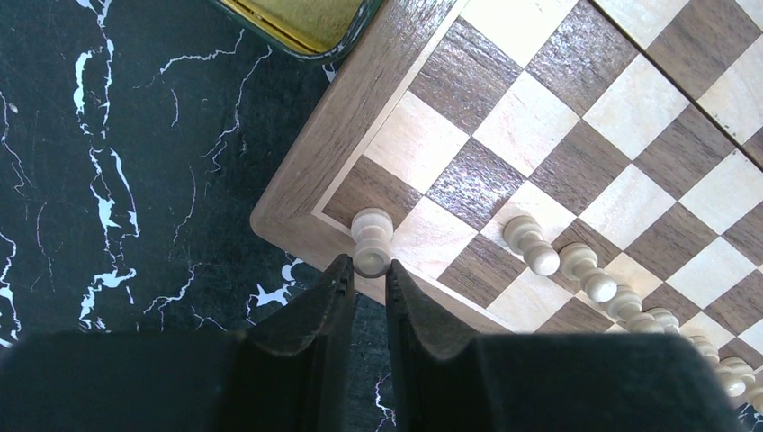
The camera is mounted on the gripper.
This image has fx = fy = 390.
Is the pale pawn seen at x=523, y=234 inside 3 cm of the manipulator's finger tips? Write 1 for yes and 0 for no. 0
